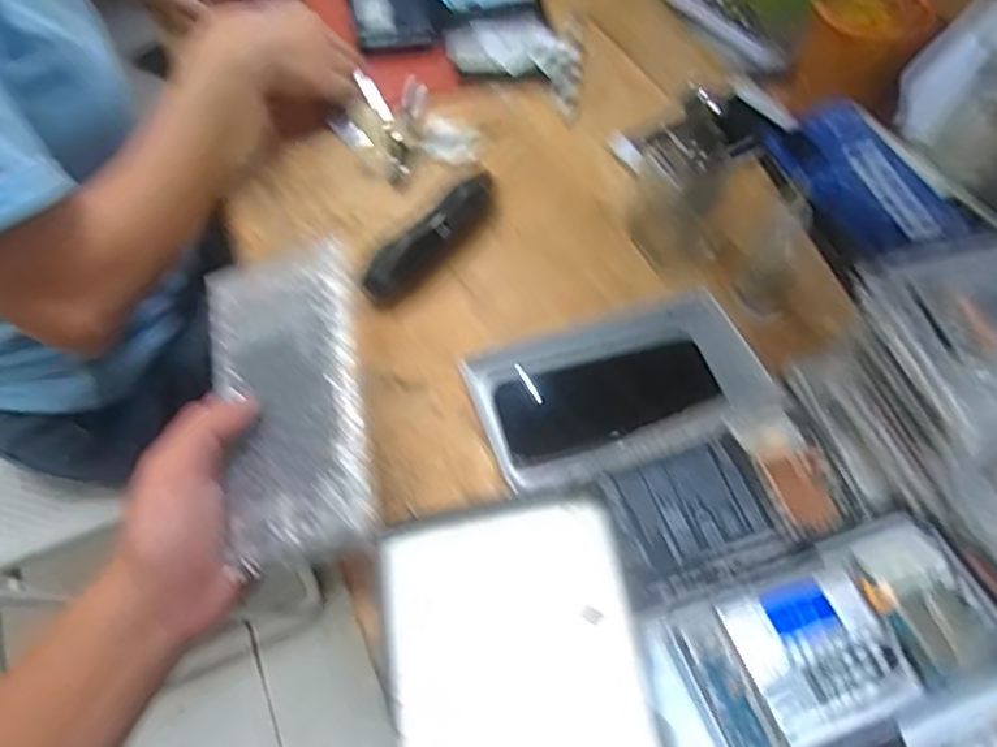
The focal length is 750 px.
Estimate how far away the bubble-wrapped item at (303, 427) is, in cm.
39.6
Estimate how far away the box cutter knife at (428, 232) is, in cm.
54.7
